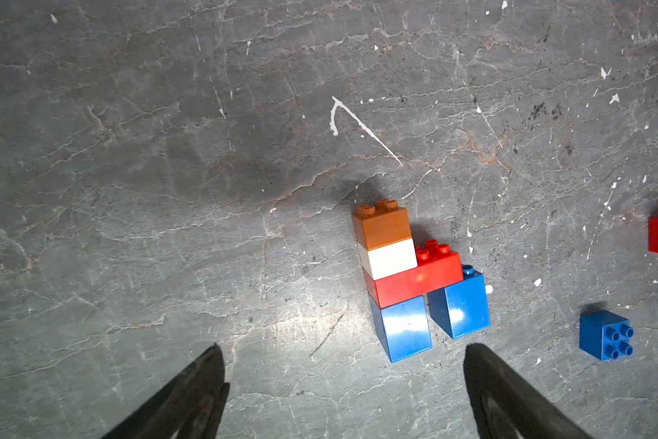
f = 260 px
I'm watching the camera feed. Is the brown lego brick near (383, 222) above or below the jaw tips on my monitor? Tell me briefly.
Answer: In the camera image, the brown lego brick near (383, 222) is above the jaw tips.
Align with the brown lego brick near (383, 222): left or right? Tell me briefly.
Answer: Hmm, right.
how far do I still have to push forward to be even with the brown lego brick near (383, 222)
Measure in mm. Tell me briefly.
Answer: Around 85 mm to go.
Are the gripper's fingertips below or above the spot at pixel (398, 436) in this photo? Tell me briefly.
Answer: In the photo, the gripper's fingertips are above the spot at pixel (398, 436).
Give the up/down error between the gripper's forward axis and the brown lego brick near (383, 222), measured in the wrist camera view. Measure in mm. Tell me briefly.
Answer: Move 11 mm up.
